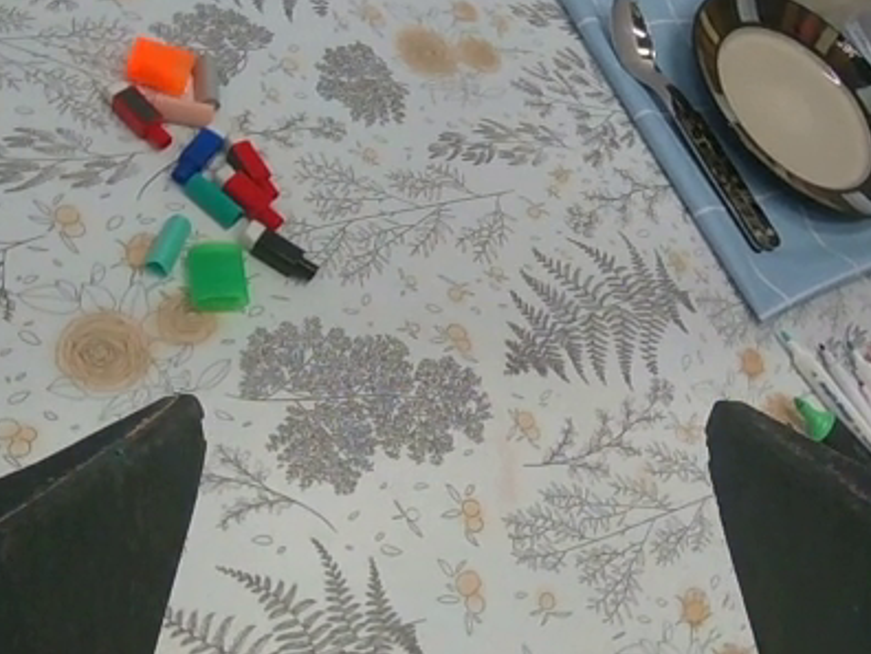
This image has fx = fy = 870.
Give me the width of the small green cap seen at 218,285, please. Just about 2.7 cm.
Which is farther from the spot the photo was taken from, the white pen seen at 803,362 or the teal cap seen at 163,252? The white pen is the more distant one.
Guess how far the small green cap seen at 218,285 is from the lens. Roughly 40.7 cm from the viewpoint.
